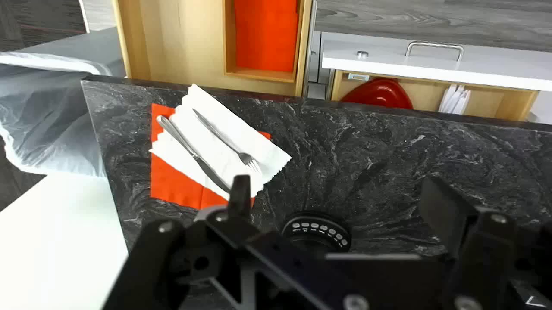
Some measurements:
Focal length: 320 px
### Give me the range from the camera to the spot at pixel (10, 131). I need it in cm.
Its depth is about 93.9 centimeters.

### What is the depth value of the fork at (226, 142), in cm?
It's about 65.5 centimeters away.

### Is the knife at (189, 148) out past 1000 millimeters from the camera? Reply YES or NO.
NO

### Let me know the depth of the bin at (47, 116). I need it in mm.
1057 millimeters or so.

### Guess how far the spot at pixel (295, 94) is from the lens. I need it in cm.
The spot at pixel (295, 94) sits about 66.5 centimeters away.

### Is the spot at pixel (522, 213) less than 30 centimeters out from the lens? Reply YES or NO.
NO

